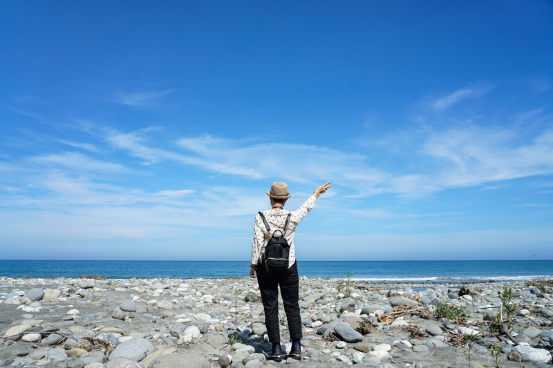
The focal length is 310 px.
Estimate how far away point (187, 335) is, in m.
4.68
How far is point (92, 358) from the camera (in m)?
3.56
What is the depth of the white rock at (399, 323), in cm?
542.2
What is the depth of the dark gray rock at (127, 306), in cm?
649.2
